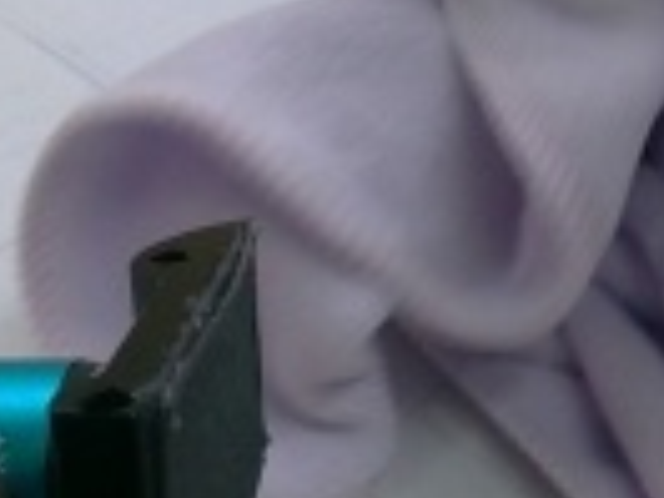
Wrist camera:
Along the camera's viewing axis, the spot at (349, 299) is 157 mm out.
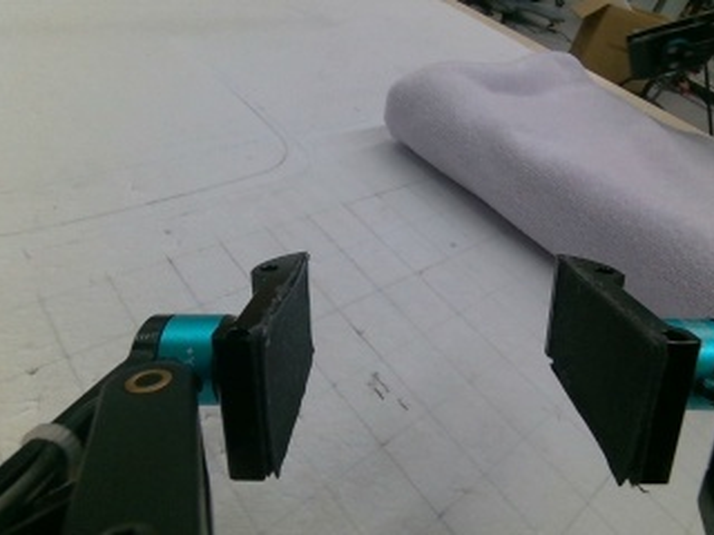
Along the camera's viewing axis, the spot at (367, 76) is 325 mm out.
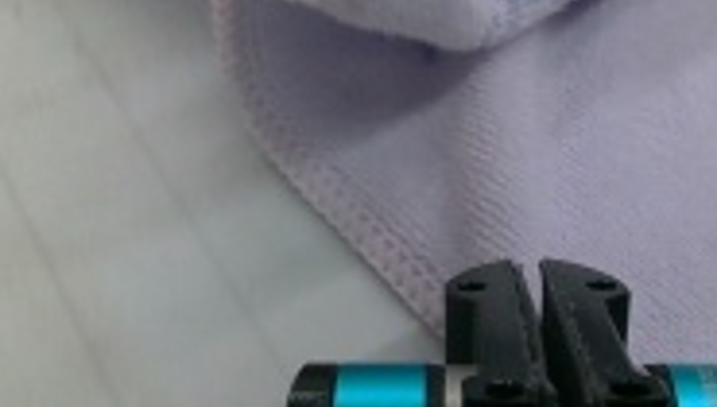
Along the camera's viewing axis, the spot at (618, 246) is 115 mm out.
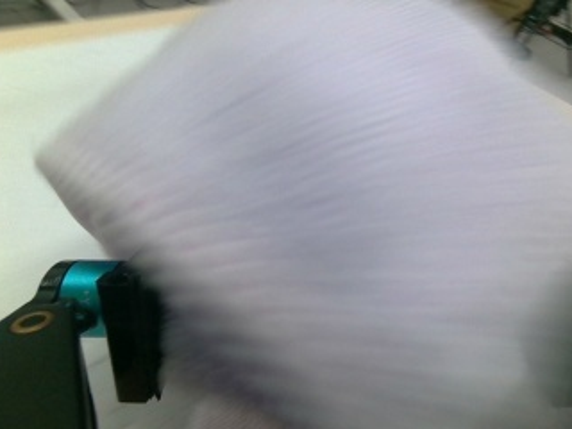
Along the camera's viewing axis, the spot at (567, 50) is 2414 mm out.
